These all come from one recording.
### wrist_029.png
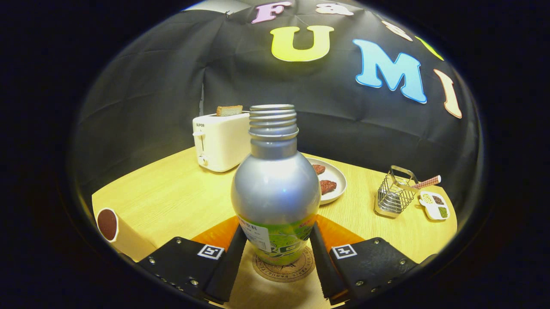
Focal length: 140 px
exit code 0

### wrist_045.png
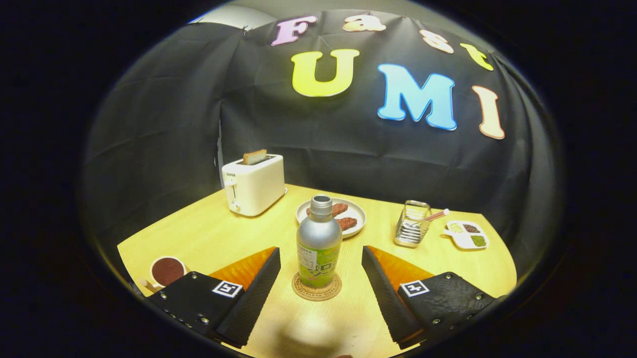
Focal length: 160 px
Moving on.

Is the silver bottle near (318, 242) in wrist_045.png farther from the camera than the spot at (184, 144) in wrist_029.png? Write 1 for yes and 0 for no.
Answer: 0
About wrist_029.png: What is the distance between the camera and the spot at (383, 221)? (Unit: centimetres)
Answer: 19.8 cm
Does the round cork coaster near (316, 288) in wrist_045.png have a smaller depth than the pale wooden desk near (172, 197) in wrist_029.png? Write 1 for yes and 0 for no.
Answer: 1
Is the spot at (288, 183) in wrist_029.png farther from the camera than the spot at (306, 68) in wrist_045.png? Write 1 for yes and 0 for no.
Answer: 0
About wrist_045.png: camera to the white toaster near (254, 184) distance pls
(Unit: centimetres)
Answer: 44.6 cm
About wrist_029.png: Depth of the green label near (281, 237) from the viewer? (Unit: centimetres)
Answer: 8.5 cm
